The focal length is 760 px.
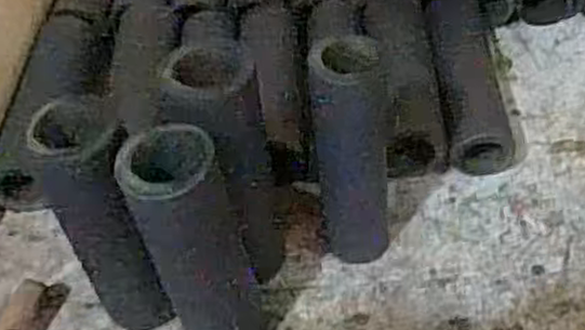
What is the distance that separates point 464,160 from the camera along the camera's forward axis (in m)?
0.581

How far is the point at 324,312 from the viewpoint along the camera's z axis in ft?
1.792

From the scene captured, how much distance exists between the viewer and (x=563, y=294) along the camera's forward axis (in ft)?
1.742

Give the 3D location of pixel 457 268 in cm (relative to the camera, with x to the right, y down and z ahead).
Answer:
(12.1, 7.6, 55.4)

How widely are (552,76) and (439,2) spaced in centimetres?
12.5

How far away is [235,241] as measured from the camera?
22.49 inches

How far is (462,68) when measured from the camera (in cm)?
62.8

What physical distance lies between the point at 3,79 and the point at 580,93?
1.577 feet

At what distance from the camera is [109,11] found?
2.372 feet

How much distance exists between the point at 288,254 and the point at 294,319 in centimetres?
5.3

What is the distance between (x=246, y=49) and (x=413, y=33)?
147 millimetres

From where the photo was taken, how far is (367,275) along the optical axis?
560 mm

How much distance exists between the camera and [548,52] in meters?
0.686

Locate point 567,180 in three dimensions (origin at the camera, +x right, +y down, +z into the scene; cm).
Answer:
(22.1, 1.4, 59.3)

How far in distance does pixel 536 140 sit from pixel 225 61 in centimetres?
27.4

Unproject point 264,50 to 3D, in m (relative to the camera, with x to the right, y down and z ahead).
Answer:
(-0.023, -0.100, 0.676)

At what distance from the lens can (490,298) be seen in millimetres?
536

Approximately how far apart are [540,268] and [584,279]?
0.033 m
